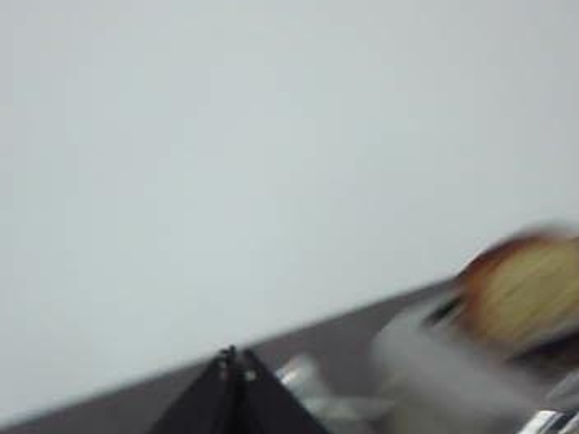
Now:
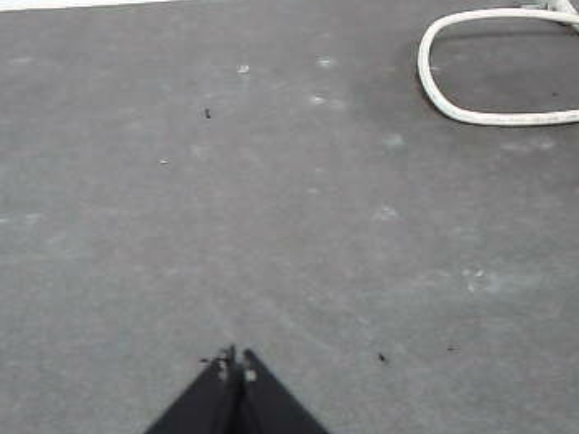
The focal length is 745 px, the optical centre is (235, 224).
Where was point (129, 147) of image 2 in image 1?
out of view
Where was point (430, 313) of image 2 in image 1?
out of view
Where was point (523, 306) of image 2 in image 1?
out of view
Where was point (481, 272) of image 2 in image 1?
out of view
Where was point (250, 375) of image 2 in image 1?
on the gripper
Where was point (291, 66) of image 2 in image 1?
out of view
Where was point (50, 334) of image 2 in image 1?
out of view
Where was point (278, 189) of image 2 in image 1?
out of view
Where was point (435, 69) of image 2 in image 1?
out of view
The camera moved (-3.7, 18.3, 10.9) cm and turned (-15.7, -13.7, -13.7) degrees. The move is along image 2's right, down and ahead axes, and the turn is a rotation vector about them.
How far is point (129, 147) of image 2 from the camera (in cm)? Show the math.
In image 1: out of view, so can't triangulate
Depth ≈ 47.9 cm
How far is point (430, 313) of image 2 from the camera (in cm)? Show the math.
In image 1: out of view, so can't triangulate
Depth ≈ 32.5 cm
